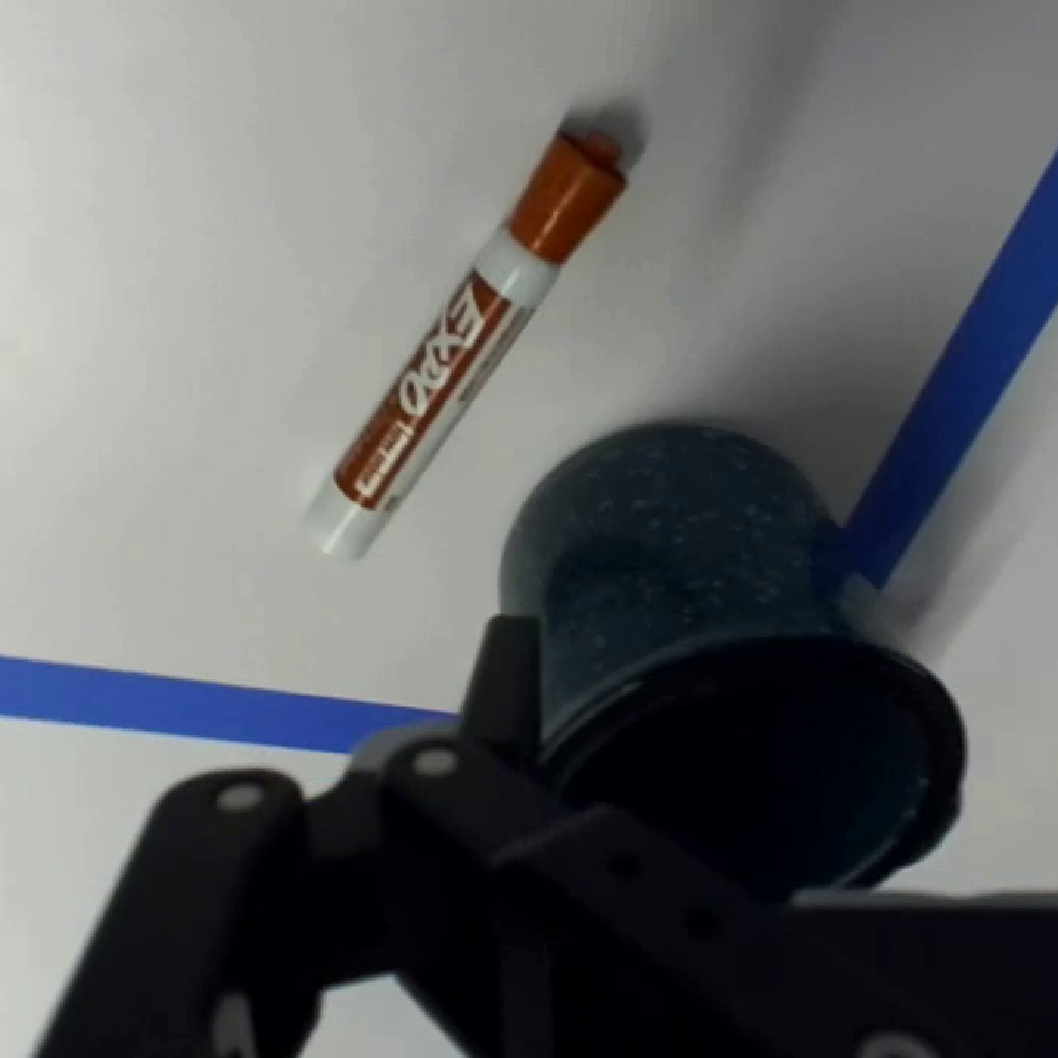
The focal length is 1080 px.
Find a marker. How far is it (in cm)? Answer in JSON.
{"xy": [436, 361], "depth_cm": 25.0}
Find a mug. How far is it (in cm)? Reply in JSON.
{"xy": [690, 547], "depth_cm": 24.1}
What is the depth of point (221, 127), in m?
0.221
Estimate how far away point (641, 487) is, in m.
0.264
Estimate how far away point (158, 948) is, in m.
0.087
